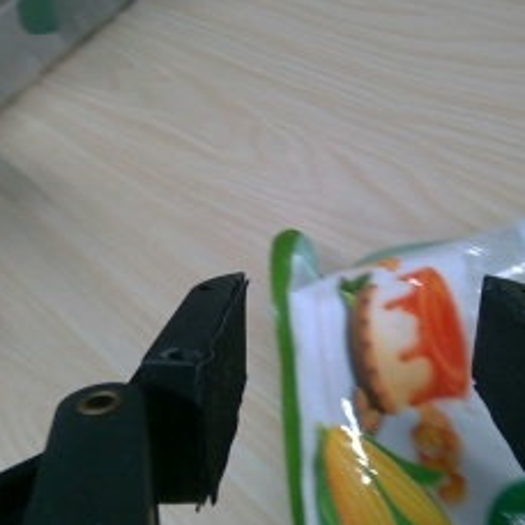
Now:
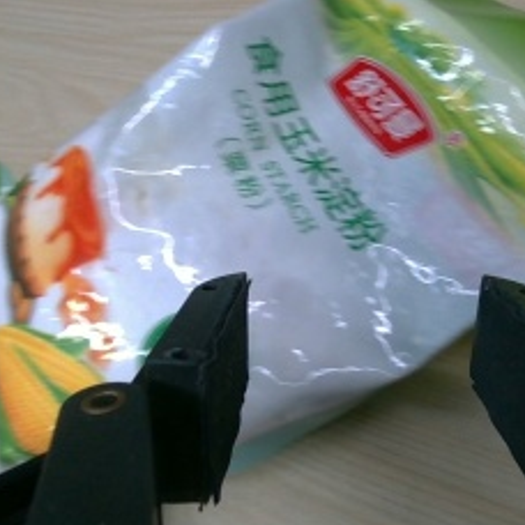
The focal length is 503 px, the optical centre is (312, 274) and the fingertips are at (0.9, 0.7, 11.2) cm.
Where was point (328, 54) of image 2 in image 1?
out of view
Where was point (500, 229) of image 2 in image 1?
out of view
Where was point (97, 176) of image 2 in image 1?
[463, 314]
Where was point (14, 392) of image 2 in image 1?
[352, 499]
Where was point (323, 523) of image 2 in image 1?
out of view
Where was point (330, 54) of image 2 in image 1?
out of view
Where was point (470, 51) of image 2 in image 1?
out of view
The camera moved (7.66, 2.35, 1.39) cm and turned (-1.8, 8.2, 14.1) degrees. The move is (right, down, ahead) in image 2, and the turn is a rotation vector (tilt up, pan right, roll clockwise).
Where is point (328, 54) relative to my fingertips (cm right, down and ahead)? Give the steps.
Same point in image 1: out of view, so can't triangulate
Depth by eye ≈ 15.2 cm
Right of the camera = (x − centre x) × depth ÷ focal length = (328 − 312) × 15.2 ÷ 503 = 0.5 cm
Down from the camera = (y − centre y) × depth ÷ focal length = (54 − 274) × 15.2 ÷ 503 = -6.6 cm
Offset = (right, down, depth) − fingertips = (0.5, -6.6, 15.2) − (0.9, 0.7, 11.2) = (-0.4, -7.3, 4.0) cm
Between the fingers? no
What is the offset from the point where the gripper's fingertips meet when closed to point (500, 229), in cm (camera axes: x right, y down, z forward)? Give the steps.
Same point in image 1: out of view, so can't triangulate
Depth by eye ≈ 13.0 cm
Right of the camera = (x − centre x) × depth ÷ focal length = (500 − 312) × 13.0 ÷ 503 = 4.9 cm
Down from the camera = (y − centre y) × depth ÷ focal length = (229 − 274) × 13.0 ÷ 503 = -1.2 cm
Offset = (right, down, depth) − fingertips = (4.9, -1.2, 13.0) − (0.9, 0.7, 11.2) = (4.0, -1.9, 1.8) cm
Between the fingers? no
